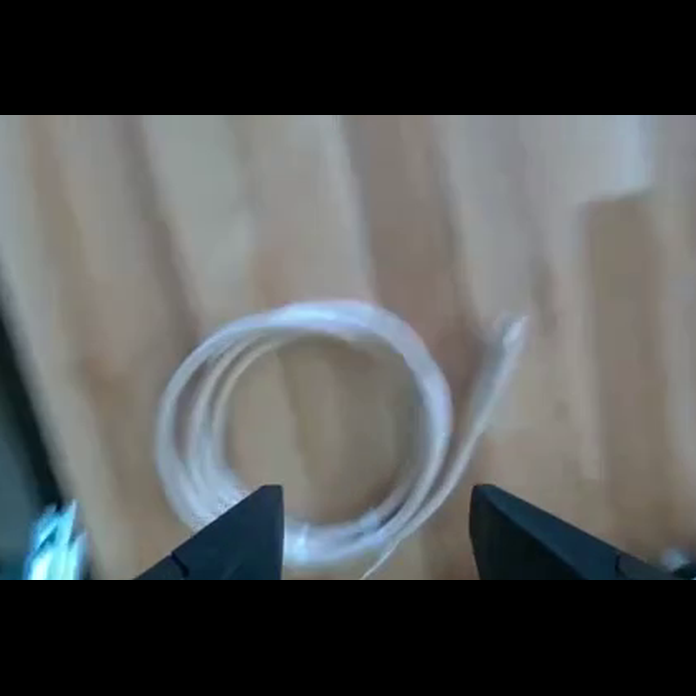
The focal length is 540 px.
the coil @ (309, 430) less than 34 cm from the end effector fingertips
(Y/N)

Y

